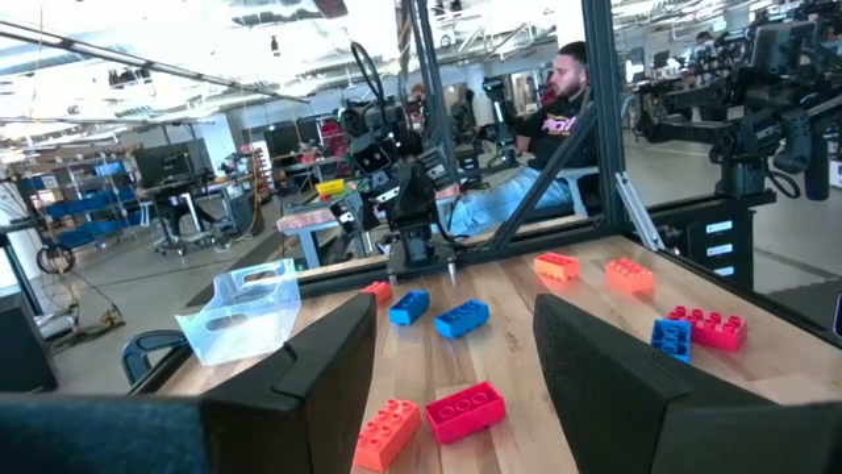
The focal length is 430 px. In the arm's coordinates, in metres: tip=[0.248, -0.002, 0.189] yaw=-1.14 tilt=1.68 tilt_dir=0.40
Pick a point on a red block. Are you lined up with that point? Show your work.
Red block: at (469, 410)
Going straight down, the gripper lands: below the image
Offset right in the image ≈ -0.011 m
Offset up in the image ≈ 0.216 m
Image right, in the arm's axes = (cos(yaw), sin(yaw)) = (cos(-1.14), sin(-1.14)) = (0.418, -0.909)
Image up, in the arm's axes = (-sin(yaw), cos(yaw)) = (0.909, 0.418)
Move = offset right · image right + offset up · image up = -0.011 · (0.418, -0.909) + 0.216 · (0.909, 0.418) = (0.192, 0.100) m
New position = tip + move = (0.248, -0.002) + (0.192, 0.100) = (0.440, 0.098) m
Distance to move = √(0.192² + 0.100²) = 0.216 m
Lined up (within 0.02 m)? 0.216 ≥ 0.02, so no
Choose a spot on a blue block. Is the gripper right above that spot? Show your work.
Blue block: at (466, 316)
Going straight down, the gripper lands: below the image
Offset right in the image ≈ 0.006 m
Offset up in the image ≈ 0.394 m
Image right, in the arm's axes = (cos(yaw), sin(yaw)) = (cos(-1.14), sin(-1.14)) = (0.418, -0.909)
Image up, in the arm's axes = (-sin(yaw), cos(yaw)) = (0.909, 0.418)
Move = offset right · image right + offset up · image up = 0.006 · (0.418, -0.909) + 0.394 · (0.909, 0.418) = (0.361, 0.159) m
New position = tip + move = (0.248, -0.002) + (0.361, 0.159) = (0.609, 0.157) m
Distance to move = √(0.361² + 0.159²) = 0.394 m
Lined up (within 0.02 m)? 0.394 ≥ 0.02, so no
